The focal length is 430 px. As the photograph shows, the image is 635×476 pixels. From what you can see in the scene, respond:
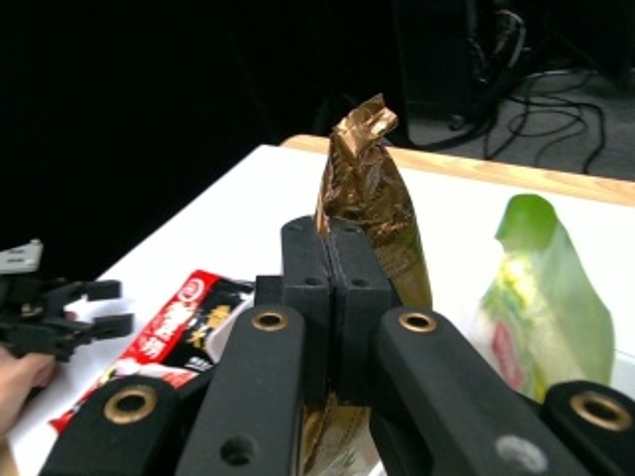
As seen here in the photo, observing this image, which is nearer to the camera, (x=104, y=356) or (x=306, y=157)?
(x=104, y=356)

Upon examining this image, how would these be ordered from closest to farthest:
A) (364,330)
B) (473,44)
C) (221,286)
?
(364,330) → (221,286) → (473,44)

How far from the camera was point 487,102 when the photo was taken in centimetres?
170.0

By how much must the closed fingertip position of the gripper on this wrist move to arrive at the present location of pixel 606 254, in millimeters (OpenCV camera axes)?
(225, 7, 242)

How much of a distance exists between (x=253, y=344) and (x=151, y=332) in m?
0.388

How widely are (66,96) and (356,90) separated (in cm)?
100.9

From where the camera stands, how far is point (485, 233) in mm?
409

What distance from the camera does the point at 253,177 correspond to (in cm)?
63.0

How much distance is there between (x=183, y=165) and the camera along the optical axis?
1200 millimetres

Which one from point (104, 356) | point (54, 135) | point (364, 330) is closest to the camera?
point (364, 330)

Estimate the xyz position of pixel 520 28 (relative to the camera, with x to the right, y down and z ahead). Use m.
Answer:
(0.764, -0.793, 1.691)

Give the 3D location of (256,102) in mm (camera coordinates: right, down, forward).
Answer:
(-193, -428, 1347)

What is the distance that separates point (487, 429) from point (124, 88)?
116.5 centimetres

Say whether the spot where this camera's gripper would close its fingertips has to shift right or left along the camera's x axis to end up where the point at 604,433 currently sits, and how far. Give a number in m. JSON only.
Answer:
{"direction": "right", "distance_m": 0.036}

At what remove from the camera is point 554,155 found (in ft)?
4.782

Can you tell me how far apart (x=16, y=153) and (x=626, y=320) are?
1061 millimetres

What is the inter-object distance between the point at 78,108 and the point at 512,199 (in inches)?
40.42

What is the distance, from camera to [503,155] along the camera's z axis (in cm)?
154.1

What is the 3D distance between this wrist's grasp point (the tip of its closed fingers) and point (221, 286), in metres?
0.322

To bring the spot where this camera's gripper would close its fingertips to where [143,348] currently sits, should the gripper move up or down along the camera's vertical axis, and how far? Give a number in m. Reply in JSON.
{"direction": "down", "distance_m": 0.100}

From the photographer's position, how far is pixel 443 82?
5.463 ft

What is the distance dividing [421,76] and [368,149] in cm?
173.7

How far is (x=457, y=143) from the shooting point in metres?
1.681

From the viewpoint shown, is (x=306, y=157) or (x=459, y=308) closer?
(x=459, y=308)

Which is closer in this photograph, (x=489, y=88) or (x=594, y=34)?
(x=594, y=34)

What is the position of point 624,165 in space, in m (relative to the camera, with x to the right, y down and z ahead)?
(0.891, -0.212, 1.333)

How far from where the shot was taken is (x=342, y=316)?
0.082 m
